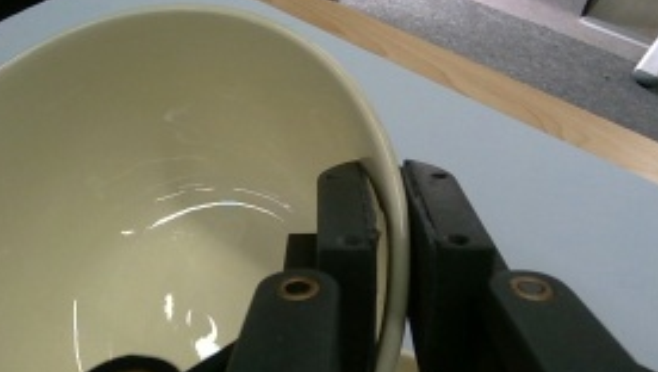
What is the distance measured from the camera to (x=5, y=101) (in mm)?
136

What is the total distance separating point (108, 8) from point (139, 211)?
37.6 cm

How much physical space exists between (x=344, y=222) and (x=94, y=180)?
0.378 feet

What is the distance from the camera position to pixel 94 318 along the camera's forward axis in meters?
0.166

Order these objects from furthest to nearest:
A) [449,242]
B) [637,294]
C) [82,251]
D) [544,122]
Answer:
[544,122] > [637,294] > [82,251] > [449,242]

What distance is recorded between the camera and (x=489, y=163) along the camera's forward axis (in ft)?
1.160

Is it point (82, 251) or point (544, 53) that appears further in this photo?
point (544, 53)

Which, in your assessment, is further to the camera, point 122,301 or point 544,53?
point 544,53

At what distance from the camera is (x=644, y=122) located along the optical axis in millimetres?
1354

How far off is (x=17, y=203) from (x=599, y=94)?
5.108 ft

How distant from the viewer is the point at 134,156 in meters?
0.169

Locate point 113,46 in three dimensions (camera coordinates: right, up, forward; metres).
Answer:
(-0.059, 0.038, 0.141)

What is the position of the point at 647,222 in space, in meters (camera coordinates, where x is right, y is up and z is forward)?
(0.201, -0.023, 0.322)

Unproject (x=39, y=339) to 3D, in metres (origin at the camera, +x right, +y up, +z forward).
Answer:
(-0.084, -0.044, 0.151)

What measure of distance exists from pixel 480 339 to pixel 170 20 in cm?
10.9

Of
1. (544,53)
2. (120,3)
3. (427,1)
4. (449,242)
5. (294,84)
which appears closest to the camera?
(449,242)

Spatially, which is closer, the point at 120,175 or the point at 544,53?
the point at 120,175

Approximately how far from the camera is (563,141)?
0.368m

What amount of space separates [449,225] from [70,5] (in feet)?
1.674

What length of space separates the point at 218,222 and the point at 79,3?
40.7cm

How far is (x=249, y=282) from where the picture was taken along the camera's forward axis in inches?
6.79

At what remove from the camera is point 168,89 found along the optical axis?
15.7cm

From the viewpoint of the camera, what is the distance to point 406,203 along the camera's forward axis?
0.296 ft
